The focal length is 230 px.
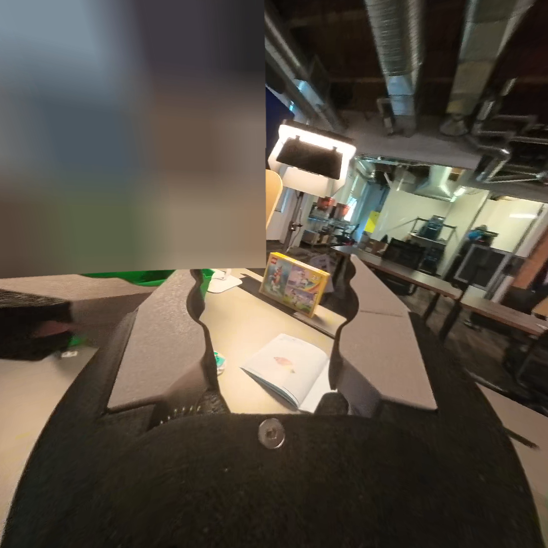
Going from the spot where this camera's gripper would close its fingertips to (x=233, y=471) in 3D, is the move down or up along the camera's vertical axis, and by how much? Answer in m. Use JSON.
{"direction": "down", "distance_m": 0.052}

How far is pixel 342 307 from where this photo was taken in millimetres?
2988

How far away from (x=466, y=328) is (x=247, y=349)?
4.418m

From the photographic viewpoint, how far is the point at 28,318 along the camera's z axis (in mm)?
106

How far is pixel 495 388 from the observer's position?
6.570 feet

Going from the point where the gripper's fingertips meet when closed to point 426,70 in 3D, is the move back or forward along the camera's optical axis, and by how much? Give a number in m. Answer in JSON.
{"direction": "forward", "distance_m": 3.058}

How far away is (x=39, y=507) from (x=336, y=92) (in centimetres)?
555.5

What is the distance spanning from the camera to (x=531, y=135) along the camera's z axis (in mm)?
3557

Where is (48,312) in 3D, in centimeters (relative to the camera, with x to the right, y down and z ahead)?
(-10.7, 1.8, 10.9)

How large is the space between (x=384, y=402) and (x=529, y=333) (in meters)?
2.577

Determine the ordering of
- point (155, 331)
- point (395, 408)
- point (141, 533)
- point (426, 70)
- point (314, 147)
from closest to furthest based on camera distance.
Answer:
point (141, 533) < point (395, 408) < point (155, 331) < point (314, 147) < point (426, 70)

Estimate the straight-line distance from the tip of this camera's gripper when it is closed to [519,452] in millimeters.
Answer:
629

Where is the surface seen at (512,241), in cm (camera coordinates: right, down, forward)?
(500.0, -68.6, 482.7)

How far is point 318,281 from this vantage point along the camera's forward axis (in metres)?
0.673

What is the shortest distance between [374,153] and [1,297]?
18.565ft

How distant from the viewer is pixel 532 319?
2.059 meters

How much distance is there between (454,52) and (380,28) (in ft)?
5.185

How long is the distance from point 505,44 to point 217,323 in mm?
3428

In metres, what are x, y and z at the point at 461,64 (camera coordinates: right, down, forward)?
(1.956, -2.175, 2.392)

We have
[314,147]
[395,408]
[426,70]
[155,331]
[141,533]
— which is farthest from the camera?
[426,70]

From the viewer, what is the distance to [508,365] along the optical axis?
165.7 cm

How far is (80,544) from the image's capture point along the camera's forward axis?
0.037 m

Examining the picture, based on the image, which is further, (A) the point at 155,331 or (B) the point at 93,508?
(A) the point at 155,331

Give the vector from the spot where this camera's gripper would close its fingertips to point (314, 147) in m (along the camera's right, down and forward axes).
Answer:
(0.108, -0.318, 0.452)

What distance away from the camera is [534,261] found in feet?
12.089

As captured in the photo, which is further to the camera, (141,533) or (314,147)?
(314,147)

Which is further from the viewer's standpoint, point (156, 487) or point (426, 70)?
point (426, 70)
